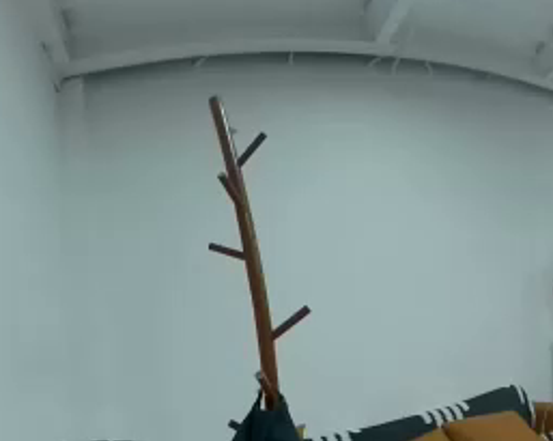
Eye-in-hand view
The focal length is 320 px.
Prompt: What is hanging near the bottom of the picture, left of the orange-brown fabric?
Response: A dark cloth item, perhaps a bag

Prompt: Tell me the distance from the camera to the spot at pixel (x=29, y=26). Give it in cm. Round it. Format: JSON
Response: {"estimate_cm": 104}

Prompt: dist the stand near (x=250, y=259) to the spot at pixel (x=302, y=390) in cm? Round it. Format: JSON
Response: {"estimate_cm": 98}

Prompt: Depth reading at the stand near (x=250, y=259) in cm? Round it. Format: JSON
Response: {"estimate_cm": 66}

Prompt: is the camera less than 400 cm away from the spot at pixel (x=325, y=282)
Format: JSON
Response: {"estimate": true}

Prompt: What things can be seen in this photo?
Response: A wooden coat stand, a dark item hanging on it, and some dark and orange-brown cushions or fabric.

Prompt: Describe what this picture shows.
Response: A wooden coat stand with short pegs stands in front of a plain pale wall, with dark patterned and orange-brown soft furnishings at the lower right.

